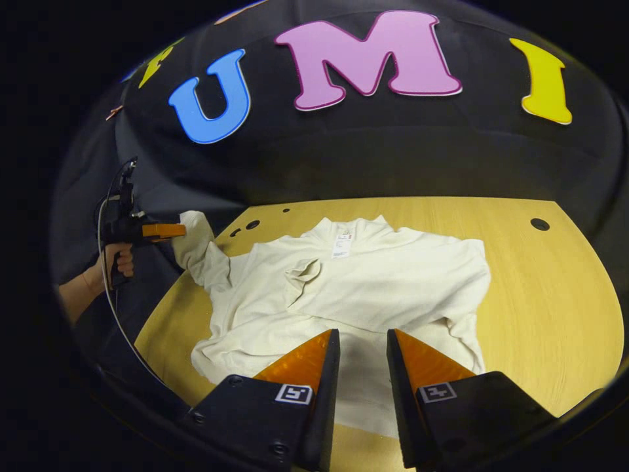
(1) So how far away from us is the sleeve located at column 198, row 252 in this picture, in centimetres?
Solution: Approximately 51.8 cm
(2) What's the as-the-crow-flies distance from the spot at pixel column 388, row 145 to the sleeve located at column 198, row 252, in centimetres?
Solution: Approximately 57.8 cm
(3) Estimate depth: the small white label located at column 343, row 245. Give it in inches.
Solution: Approximately 18.1 in
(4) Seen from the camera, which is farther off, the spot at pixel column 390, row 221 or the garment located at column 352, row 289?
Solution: The spot at pixel column 390, row 221
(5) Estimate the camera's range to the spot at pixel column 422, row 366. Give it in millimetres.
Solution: Approximately 79 mm
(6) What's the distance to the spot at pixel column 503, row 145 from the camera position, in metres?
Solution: Approximately 0.300 m
